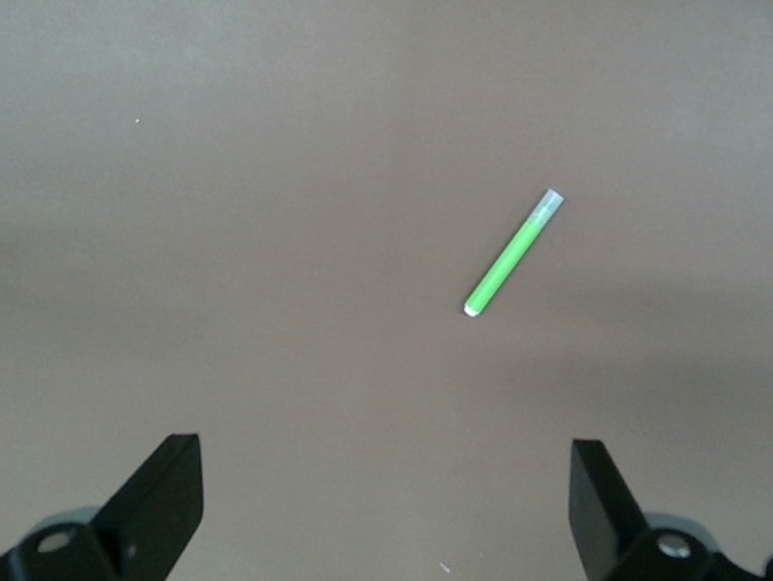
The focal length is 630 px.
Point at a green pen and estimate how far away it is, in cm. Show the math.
Pixel: (544, 212)
Edge pixels: (468, 314), (557, 193)
Size in the image = √((557 - 468)² + (314 - 193)²) = 150 px
True size ≈ 13.3 cm
Distance = focal length · true size / size in the image = 630 · 13.3 / 150 = 55.9 cm
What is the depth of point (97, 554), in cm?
10.7
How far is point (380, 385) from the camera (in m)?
0.579
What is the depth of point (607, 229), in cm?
55.7
